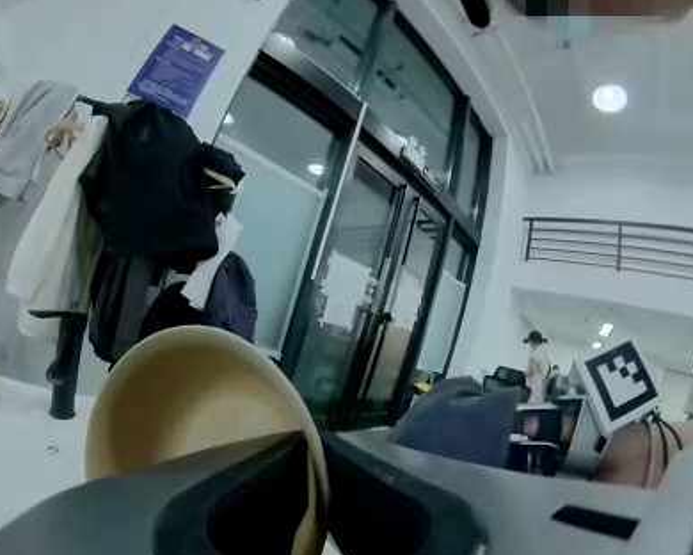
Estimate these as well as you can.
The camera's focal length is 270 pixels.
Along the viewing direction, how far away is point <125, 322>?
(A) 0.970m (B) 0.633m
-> (B)
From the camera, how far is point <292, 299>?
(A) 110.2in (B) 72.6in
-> (B)
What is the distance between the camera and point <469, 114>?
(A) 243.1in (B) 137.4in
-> (B)
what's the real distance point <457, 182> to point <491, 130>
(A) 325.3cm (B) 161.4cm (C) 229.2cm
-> (B)
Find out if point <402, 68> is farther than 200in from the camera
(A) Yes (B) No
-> (B)
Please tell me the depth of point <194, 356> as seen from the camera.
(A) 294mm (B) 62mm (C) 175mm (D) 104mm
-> (D)
